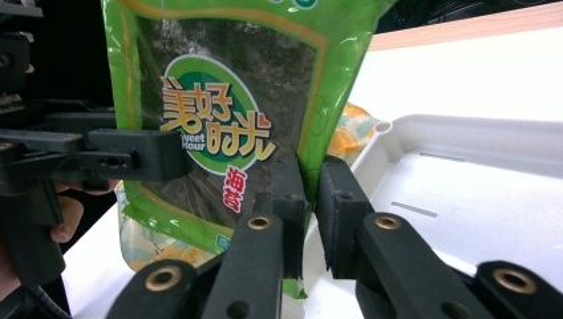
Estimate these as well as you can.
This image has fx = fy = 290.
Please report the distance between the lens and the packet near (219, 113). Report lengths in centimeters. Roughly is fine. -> About 12 centimeters.
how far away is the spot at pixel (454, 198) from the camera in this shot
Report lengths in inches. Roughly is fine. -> It's roughly 8 inches from the lens.
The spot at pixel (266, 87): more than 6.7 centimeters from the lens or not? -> yep
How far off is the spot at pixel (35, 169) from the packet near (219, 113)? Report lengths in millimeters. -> Somewhere around 87 millimeters.
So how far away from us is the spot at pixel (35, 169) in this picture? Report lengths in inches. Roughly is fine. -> Somewhere near 5 inches.
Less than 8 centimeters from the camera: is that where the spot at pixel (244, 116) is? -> nope
